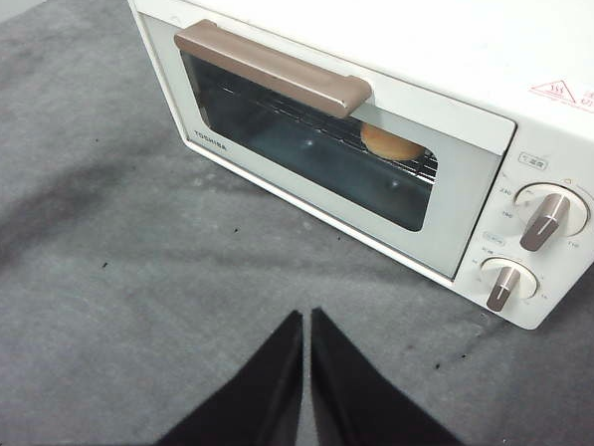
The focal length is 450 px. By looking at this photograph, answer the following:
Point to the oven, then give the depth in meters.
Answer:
(416, 69), 0.233 meters

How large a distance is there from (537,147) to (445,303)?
18.7 centimetres

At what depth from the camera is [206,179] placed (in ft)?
1.54

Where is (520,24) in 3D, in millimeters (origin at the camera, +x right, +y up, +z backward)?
(125, 111, -249)

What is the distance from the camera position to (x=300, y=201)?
410 mm

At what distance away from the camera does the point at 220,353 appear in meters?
0.36

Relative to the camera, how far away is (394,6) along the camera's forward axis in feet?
0.88

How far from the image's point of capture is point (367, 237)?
1.247ft

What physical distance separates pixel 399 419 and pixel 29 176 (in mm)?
524

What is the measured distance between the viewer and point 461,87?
223mm

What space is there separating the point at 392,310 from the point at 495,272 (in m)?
0.10

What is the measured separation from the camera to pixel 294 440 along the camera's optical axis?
107mm

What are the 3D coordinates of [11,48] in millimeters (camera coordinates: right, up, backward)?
(-406, 249, -642)

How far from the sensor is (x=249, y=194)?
45.5 cm

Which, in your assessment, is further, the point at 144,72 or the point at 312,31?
the point at 144,72

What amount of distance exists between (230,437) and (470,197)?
0.24 meters

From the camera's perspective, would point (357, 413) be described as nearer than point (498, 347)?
Yes

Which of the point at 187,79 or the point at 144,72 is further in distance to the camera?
the point at 144,72
